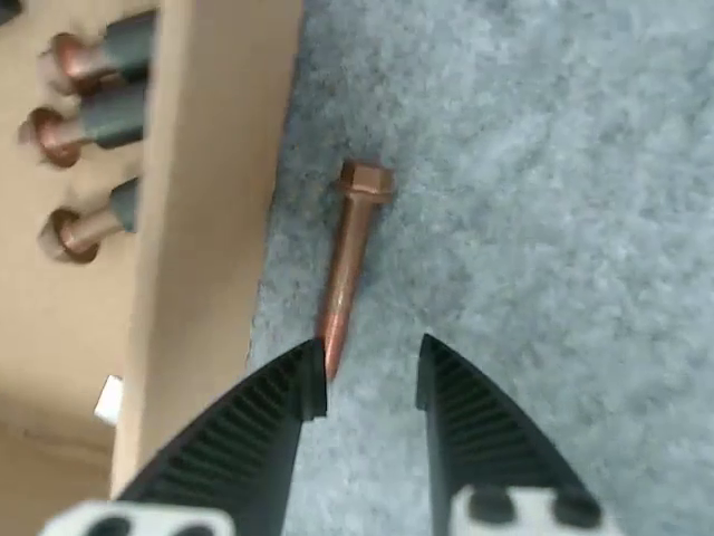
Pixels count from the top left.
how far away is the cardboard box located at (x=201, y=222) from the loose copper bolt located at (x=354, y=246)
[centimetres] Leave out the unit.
5

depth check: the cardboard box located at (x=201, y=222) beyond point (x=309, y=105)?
no

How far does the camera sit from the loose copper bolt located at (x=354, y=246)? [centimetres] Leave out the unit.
16

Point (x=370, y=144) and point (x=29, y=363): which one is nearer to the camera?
point (x=370, y=144)

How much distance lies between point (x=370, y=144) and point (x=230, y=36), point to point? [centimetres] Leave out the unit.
6

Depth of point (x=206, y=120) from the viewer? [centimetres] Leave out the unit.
12

